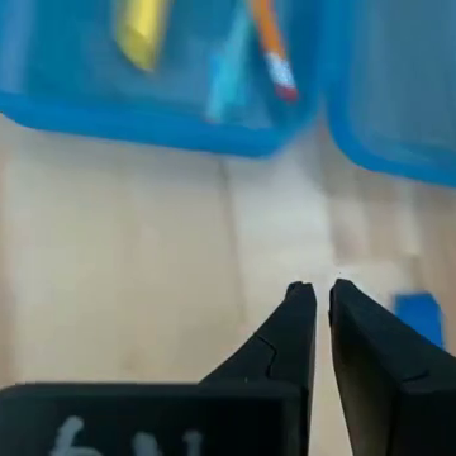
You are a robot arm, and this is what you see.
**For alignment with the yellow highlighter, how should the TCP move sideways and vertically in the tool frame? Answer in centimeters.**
7.4 cm left / 7.4 cm up

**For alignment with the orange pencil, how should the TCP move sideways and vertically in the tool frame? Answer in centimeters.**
1.2 cm left / 5.8 cm up

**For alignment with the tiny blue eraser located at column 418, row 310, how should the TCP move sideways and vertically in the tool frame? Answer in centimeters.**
5.3 cm right / 4.7 cm down

